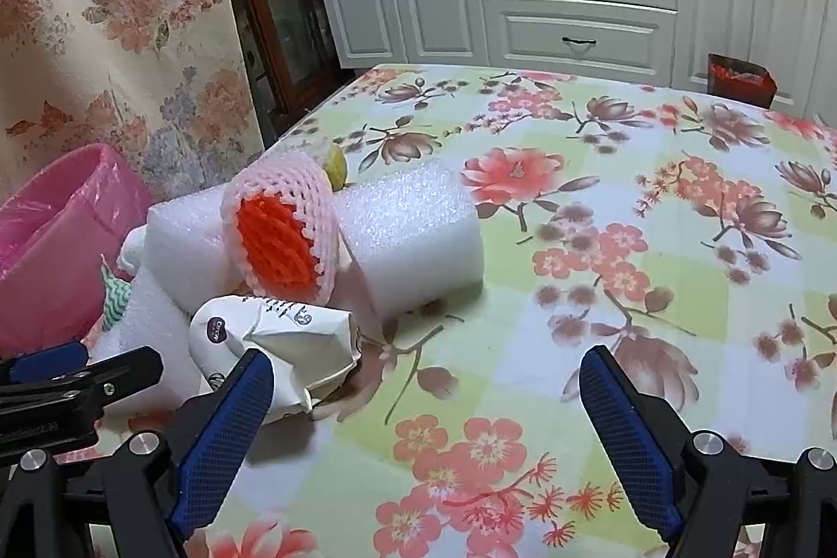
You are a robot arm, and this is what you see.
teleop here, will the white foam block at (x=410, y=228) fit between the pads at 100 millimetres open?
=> Yes
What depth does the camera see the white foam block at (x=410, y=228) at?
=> Looks like 21.6 centimetres.
